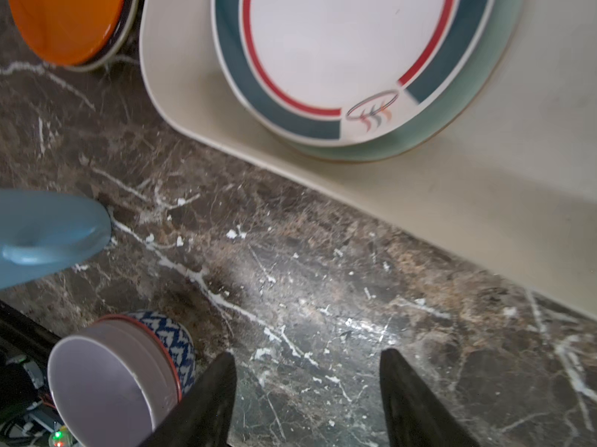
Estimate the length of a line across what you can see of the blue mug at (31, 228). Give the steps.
Actual size ≈ 7.6 cm
Opposite edges: (31, 190), (31, 280)
Size in pixels = 280 - 190 = 90 px
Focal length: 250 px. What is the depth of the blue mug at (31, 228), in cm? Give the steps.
Depth = focal length · actual size / size in pixels = 250 · 7.6 / 90 = 21.1 cm
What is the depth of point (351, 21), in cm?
17.1
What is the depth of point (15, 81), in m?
0.302
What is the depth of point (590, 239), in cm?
16.6
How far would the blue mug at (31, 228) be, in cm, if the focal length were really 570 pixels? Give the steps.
Depth = focal length · actual size / size in pixels = 570 · 7.6 / 90 = 48.1 cm
